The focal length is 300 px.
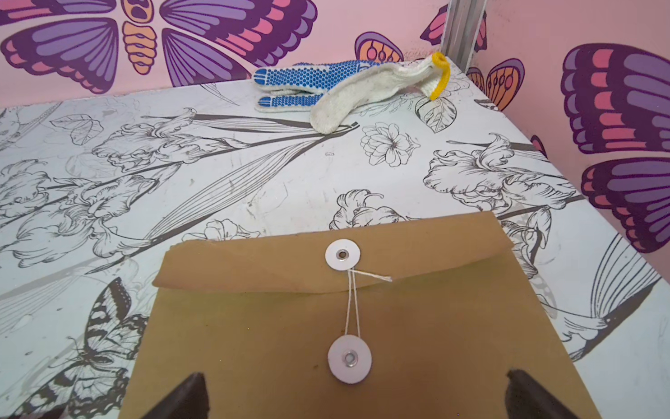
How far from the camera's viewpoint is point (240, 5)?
36.9 centimetres

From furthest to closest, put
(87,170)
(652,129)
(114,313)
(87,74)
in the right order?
(87,74) → (87,170) → (652,129) → (114,313)

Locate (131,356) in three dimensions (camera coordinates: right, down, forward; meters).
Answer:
(-0.114, 0.078, 0.180)

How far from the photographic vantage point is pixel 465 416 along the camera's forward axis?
148mm

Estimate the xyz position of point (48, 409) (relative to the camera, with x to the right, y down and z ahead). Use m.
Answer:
(-0.147, 0.096, 0.165)

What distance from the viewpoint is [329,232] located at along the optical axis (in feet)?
0.742

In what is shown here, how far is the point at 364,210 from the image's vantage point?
0.244m

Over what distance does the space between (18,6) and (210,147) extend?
24.6cm

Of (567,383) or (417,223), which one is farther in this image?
(417,223)

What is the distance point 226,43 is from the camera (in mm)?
391

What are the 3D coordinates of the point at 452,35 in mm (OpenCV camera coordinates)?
(165, -227, 420)

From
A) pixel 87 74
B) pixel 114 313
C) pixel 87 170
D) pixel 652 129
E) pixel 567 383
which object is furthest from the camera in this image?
pixel 87 74

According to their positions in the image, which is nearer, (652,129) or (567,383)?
(567,383)

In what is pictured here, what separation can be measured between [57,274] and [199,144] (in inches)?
5.66

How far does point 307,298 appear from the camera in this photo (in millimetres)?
195

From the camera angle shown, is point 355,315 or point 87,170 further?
point 87,170

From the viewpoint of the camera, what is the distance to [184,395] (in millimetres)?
86

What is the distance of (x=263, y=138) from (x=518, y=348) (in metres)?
0.266

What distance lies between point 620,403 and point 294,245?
0.673ft

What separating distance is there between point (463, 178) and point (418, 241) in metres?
0.085

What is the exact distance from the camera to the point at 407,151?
0.949 ft

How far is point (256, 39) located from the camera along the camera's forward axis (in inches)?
15.57

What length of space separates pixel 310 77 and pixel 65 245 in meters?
0.258
